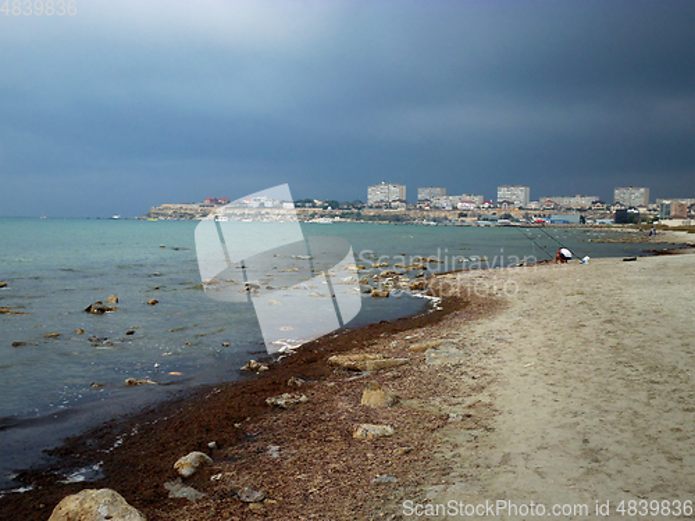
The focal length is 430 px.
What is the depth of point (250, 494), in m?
4.852
